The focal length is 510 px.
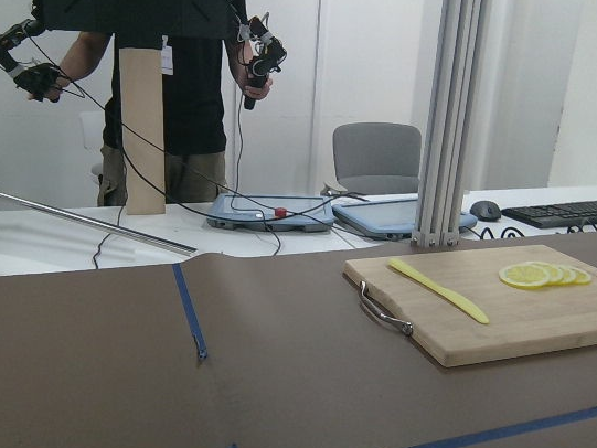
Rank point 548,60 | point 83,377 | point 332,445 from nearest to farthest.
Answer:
point 332,445 → point 83,377 → point 548,60

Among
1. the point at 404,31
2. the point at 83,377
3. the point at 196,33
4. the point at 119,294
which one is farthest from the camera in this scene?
the point at 404,31

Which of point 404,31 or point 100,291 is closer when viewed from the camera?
point 100,291

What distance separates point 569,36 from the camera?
234.9 cm

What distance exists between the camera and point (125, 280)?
2.077ft

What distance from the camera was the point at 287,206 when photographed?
1.25 m

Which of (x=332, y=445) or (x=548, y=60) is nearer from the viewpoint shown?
(x=332, y=445)

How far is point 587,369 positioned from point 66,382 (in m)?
0.47

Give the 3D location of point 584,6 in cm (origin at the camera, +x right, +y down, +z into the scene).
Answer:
(125.0, -95.5, 227.5)

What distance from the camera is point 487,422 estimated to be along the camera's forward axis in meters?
0.41

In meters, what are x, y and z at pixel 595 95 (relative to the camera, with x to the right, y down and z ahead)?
(1.359, -0.590, 2.393)

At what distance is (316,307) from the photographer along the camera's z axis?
0.59 m

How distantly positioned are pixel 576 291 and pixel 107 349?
0.53m

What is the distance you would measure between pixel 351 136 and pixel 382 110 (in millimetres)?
598

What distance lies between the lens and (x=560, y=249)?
0.82m

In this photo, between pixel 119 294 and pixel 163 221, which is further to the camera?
pixel 163 221

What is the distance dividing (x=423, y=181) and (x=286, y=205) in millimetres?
541

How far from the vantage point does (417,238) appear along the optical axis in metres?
0.79

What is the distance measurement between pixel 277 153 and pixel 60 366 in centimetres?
231.5

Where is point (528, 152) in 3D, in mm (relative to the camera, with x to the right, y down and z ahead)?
(1135, -353, 2581)

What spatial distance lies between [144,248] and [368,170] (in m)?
1.53

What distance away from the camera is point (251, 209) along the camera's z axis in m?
1.22

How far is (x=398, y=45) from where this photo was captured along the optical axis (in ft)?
9.03
